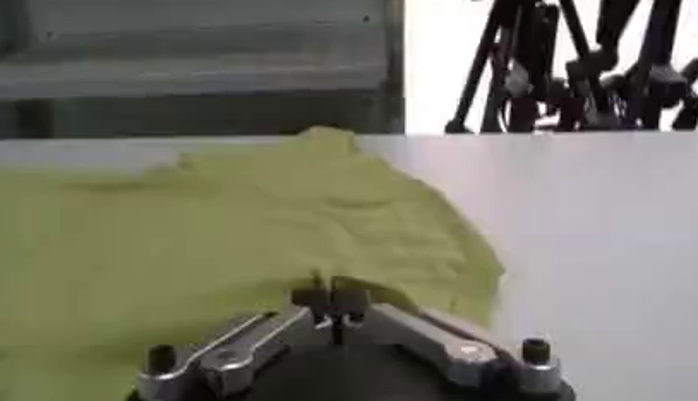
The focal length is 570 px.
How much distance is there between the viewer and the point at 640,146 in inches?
18.42

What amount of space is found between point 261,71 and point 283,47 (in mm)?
151

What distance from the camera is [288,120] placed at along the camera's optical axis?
4.522 ft

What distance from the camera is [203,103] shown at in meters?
1.380

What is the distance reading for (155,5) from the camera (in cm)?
130.5

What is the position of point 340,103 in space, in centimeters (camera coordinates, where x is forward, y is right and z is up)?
(135.0, -2.3, 23.2)

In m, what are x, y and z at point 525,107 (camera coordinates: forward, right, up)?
(1.027, 0.313, 0.168)

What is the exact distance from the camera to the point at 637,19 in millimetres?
1083

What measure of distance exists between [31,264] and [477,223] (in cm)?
28.4

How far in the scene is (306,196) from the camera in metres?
0.414

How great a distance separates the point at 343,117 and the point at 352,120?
0.022 m

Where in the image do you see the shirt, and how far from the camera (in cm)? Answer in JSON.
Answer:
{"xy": [71, 280], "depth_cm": 33.1}

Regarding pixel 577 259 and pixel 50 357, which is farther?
pixel 577 259

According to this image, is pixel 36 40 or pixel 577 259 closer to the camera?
pixel 577 259

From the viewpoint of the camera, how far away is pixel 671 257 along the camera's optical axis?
32.9 cm

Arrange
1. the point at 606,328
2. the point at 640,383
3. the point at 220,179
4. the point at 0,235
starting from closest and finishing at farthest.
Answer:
1. the point at 640,383
2. the point at 606,328
3. the point at 0,235
4. the point at 220,179

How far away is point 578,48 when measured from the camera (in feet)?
3.556

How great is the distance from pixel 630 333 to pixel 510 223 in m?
0.108
